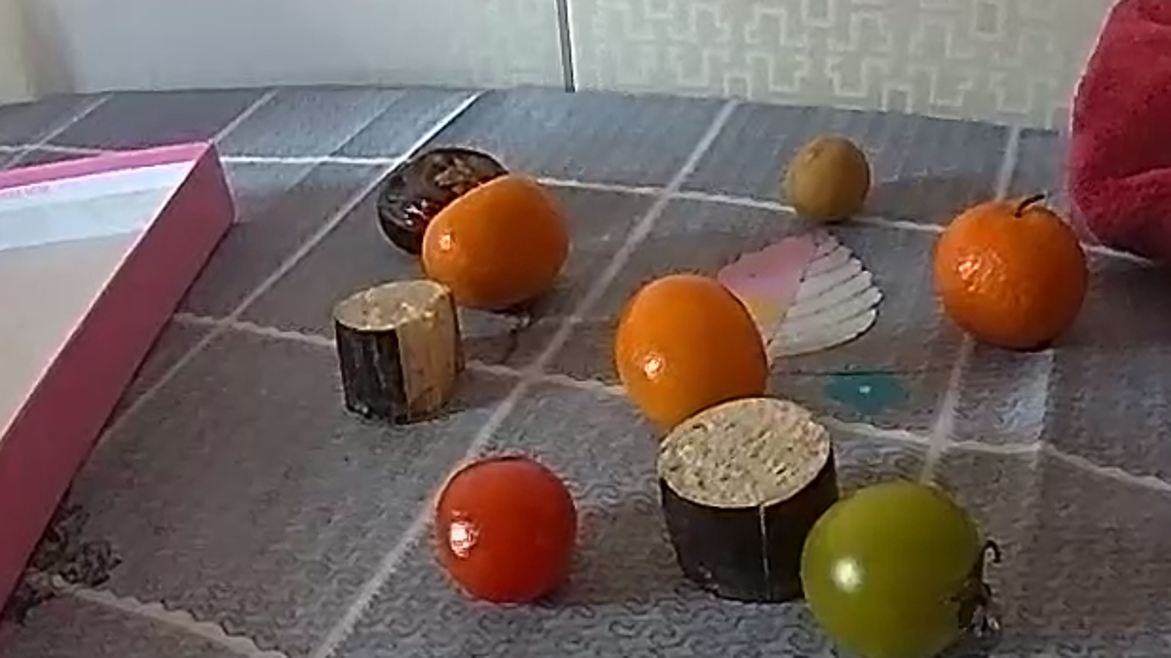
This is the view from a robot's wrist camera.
Query: Towing the red tomato at pixel [507, 530] and the small brown fruit at pixel [828, 175] away from the lens together, is the red tomato at pixel [507, 530] the trailing one?
Result: yes
Query: Reading this photo right to left, which comes first, the red tomato at pixel [507, 530] or the small brown fruit at pixel [828, 175]?
Result: the small brown fruit
Query: To help a person at the camera spot the small brown fruit at pixel [828, 175], should I tell them it's left or right of the red tomato at pixel [507, 530]?
Result: right
Query: Which side edge of the frame is the green tomato at pixel [892, 571] farthest from: right or left?
Result: left
Query: In a Cartesian frame with y pointing up over the image, would subtracting the y of the small brown fruit at pixel [828, 175] from the y of the green tomato at pixel [892, 571] give a negative or positive number?
Result: negative
